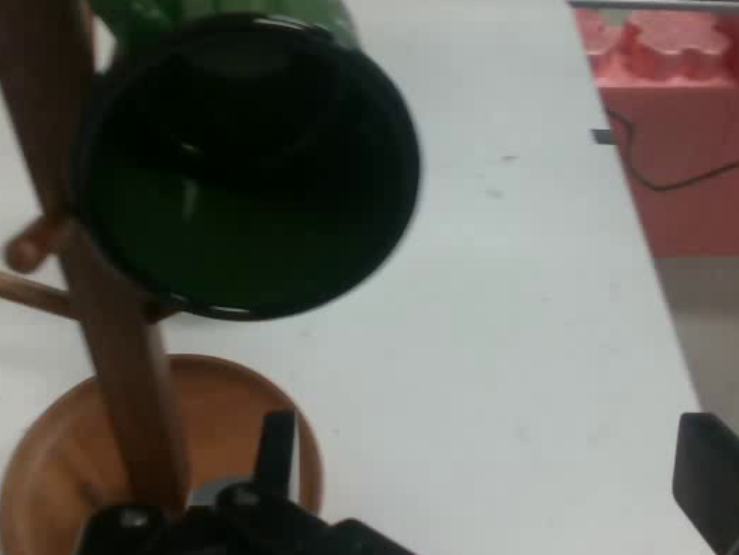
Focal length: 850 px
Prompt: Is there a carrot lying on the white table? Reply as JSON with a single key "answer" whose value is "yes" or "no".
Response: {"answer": "no"}

Prompt: Quick one: depth of the mug tree at (x=102, y=309)? Round it.
Response: I'd estimate 11 inches.

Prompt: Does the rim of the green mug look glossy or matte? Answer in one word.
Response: Glossy

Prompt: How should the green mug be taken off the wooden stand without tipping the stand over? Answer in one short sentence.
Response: Grip the mug firmly and slide it gently off its peg while keeping the stand steady.

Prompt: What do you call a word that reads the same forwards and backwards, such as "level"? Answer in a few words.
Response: A palindrome

Prompt: Between pixel (x=434, y=533) and pixel (x=363, y=312), which is nearer the lens?
Response: Pretty sure it's pixel (x=434, y=533).

Prompt: How far from the green mug at (x=248, y=159) is pixel (x=515, y=379)? Round it.
Response: It comes to 10 inches.

